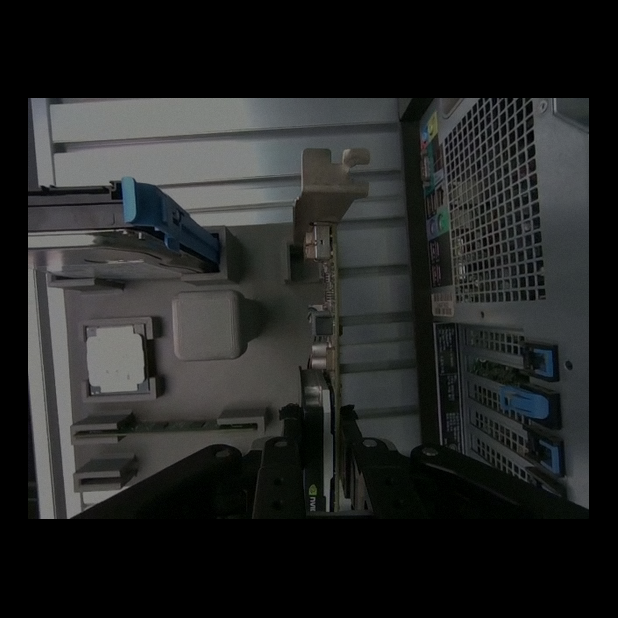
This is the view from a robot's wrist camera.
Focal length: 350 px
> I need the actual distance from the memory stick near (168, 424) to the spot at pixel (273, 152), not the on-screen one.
23.7 centimeters.
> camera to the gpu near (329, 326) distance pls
14.6 centimeters.
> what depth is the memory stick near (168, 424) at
27.1 centimeters.
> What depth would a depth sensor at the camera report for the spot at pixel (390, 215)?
28.7 centimeters.
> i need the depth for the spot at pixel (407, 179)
27.1 centimeters.
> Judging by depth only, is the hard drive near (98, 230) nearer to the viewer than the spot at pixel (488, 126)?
Yes.
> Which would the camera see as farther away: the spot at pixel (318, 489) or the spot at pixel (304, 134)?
The spot at pixel (304, 134).
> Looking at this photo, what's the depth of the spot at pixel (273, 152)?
28.6 centimeters.
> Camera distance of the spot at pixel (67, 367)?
28.3 centimeters.
